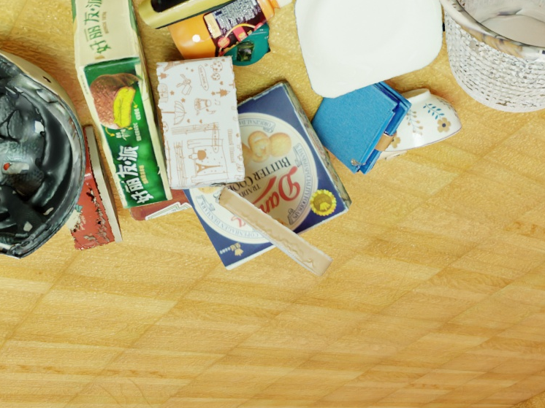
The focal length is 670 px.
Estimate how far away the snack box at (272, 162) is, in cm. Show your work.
Edge pixels: (237, 106), (326, 267)
True size ≈ 23.4 cm
Size in pixels = sqrt((326 - 237)^2 + (267 - 106)^2) = 184 px
Depth = focal length * true size / size in pixels = 670 * 23.4 / 184 = 85.2 cm
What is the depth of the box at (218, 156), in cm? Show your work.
Edge pixels: (204, 58), (316, 275)
True size ≈ 26.7 cm
Size in pixels = sqrt((316 - 204)^2 + (275 - 58)^2) = 244 px
Depth = focal length * true size / size in pixels = 670 * 26.7 / 244 = 73.3 cm
